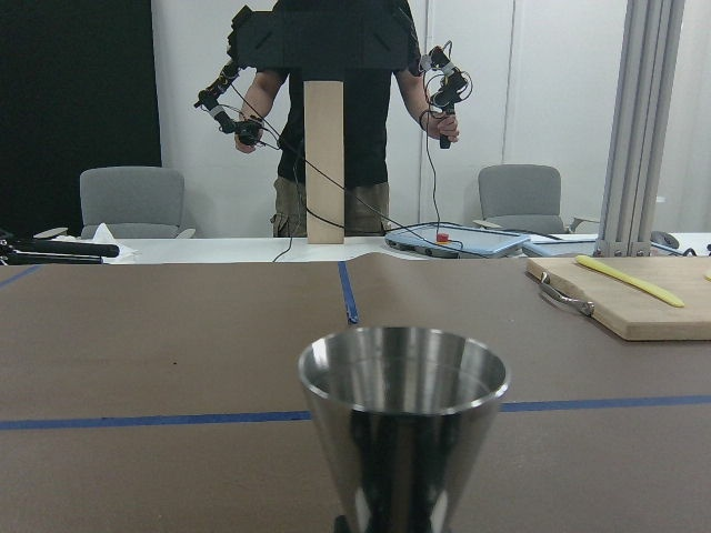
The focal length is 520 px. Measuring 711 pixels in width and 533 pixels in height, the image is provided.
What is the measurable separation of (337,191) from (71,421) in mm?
1017

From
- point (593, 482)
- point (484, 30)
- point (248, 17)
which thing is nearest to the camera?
point (593, 482)

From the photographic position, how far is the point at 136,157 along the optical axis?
2.326 m

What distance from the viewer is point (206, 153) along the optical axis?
247.7cm

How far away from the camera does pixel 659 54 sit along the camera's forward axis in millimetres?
650

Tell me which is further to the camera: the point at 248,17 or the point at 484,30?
the point at 484,30

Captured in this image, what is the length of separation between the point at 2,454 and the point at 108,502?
85mm

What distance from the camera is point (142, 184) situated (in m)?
2.202

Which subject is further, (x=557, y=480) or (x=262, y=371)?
(x=262, y=371)

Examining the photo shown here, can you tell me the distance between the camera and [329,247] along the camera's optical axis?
4.204 ft

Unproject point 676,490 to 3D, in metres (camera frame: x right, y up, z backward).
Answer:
(0.162, -0.112, -0.260)

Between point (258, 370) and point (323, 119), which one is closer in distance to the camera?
point (258, 370)

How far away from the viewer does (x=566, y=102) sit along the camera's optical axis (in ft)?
8.498

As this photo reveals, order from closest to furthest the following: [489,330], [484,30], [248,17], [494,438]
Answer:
[494,438] → [489,330] → [248,17] → [484,30]

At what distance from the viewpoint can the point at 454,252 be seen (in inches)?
44.55

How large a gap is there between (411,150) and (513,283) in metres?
2.044

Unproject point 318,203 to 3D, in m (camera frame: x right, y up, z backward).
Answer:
(-0.095, 0.165, -1.292)

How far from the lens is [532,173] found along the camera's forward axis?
8.180ft

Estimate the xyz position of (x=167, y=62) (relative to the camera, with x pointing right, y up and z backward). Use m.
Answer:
(-0.859, 0.941, -2.347)

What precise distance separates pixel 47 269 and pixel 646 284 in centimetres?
71.4

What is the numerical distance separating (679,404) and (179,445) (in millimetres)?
320

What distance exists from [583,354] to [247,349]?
274 mm

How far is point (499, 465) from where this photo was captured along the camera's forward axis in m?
0.279
